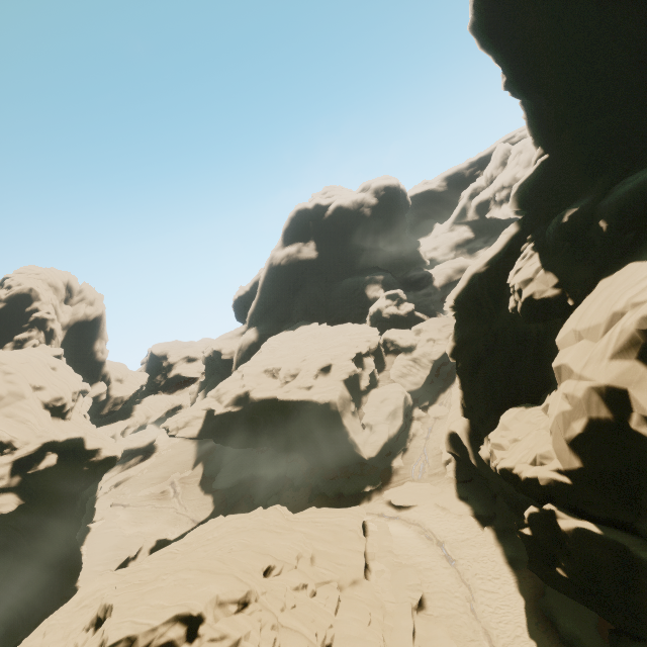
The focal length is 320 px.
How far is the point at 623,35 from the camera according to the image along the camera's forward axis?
49.3 ft

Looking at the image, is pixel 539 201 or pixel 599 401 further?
pixel 539 201

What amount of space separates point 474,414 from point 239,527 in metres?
20.5

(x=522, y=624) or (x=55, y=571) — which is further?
(x=55, y=571)

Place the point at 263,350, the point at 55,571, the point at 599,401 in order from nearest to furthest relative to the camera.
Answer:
the point at 599,401 → the point at 55,571 → the point at 263,350

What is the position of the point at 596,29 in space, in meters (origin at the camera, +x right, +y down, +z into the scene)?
(13.05, -14.01, 15.44)

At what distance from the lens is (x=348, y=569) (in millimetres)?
21938

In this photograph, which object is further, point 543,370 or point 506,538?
point 506,538

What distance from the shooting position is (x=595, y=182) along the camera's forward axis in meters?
17.1

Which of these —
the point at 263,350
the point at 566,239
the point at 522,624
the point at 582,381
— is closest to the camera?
the point at 582,381

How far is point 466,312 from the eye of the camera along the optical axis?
26.5 metres

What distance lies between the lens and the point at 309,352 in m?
52.2

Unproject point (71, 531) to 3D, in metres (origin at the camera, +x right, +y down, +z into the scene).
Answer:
(-30.46, 25.09, 39.06)

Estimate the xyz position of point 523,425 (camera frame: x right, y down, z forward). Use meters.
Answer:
(11.03, 5.61, 17.88)

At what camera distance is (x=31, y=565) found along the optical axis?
1377 inches

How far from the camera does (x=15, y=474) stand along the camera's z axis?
36.0 meters

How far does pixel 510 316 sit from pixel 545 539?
12.9 metres

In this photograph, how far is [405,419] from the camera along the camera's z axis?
140 feet

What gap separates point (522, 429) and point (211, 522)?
93.8 feet

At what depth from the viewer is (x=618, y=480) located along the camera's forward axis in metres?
12.1

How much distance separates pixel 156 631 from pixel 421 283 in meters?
69.1

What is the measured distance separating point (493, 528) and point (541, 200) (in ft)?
80.4

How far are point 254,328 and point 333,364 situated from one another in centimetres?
3520
